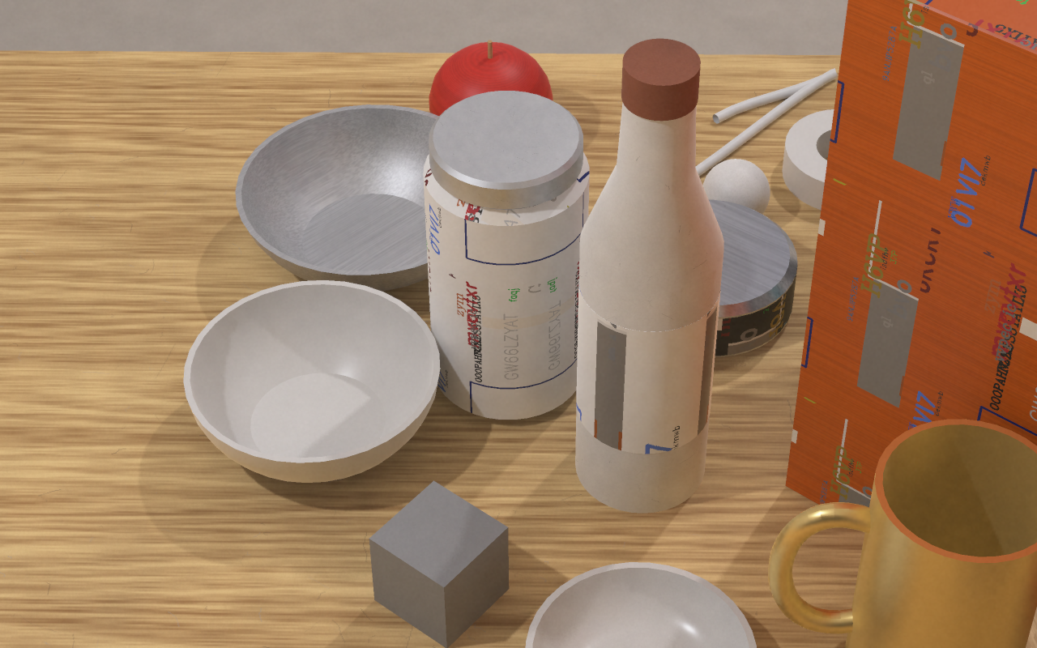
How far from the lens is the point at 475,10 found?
259.7cm

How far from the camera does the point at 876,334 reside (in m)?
0.841

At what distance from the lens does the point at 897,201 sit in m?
0.791

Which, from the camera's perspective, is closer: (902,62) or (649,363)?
(902,62)

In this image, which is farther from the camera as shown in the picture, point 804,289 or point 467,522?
point 804,289

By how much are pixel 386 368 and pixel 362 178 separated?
0.475 ft

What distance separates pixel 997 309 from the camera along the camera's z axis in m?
0.789

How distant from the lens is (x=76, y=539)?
3.014 feet

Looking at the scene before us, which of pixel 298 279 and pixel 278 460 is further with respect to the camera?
pixel 298 279

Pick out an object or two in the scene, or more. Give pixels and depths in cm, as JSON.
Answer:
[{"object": "mug", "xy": [952, 510], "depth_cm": 84.7}, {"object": "bowl", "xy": [343, 195], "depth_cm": 107.9}]

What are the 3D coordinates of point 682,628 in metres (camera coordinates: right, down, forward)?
(0.070, 0.130, 0.874)

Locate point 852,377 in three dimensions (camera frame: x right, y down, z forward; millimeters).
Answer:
(141, 23, 866)

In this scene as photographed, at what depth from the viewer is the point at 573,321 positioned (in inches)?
36.98

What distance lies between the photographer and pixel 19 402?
3.212 feet

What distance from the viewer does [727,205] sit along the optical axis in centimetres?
102.6

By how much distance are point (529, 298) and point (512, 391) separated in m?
0.059

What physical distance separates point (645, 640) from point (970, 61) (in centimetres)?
28.9

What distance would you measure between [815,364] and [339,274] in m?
0.242
